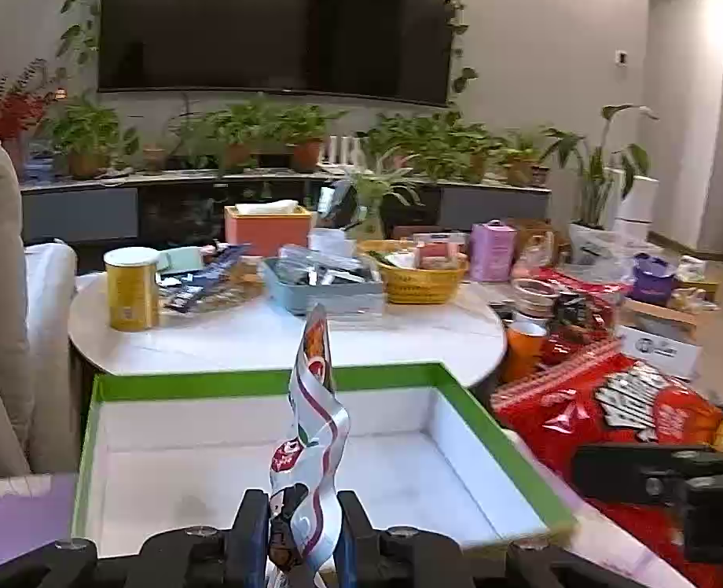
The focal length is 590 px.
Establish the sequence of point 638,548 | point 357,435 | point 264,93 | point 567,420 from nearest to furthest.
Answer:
point 567,420, point 638,548, point 357,435, point 264,93

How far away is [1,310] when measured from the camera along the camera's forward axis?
19.09 inches

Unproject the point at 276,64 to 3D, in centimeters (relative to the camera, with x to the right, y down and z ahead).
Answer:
(-34.6, -100.5, 241.8)

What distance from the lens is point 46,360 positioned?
690 millimetres

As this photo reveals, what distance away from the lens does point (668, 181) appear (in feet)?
12.99

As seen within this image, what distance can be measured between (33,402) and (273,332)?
403 millimetres

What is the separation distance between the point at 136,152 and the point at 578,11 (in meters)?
2.49

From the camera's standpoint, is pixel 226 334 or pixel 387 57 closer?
pixel 226 334

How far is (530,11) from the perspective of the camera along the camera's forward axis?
2.81 metres

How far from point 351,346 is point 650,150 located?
371.4 centimetres

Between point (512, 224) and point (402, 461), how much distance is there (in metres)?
2.54

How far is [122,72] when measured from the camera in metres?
2.18

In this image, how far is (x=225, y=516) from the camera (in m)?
0.38

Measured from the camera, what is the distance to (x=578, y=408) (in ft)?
0.61

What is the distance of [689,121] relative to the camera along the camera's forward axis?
385.9cm

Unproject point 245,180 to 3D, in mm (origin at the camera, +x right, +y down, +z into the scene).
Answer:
(-464, -470, 2353)

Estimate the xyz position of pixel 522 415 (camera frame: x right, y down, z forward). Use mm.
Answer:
(55, 40, 192)

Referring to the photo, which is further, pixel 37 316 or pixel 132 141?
pixel 132 141

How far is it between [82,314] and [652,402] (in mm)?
931

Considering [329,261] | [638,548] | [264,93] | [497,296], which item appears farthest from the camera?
[264,93]

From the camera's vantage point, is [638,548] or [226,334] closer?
[638,548]

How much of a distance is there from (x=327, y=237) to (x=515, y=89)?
221.8cm

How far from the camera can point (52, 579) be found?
0.233 ft
